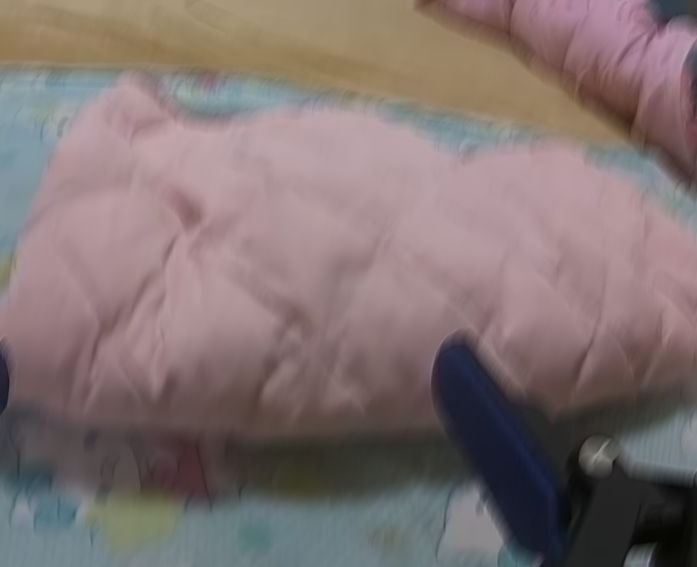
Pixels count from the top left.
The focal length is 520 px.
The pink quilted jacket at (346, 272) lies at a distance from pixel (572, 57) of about 44 in.
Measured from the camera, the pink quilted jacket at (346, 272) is 11 in away.
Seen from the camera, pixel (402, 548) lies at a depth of 10 in.
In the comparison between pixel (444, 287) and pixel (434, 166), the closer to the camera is pixel (444, 287).
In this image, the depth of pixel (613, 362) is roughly 12 in.
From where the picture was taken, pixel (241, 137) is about 14 in away.
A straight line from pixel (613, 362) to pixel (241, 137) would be 12 in long.
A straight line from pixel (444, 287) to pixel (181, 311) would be 5 in long.
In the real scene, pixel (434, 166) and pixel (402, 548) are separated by 11 in, point to point.
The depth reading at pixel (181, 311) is 9 in.
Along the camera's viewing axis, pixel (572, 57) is 43 in out.
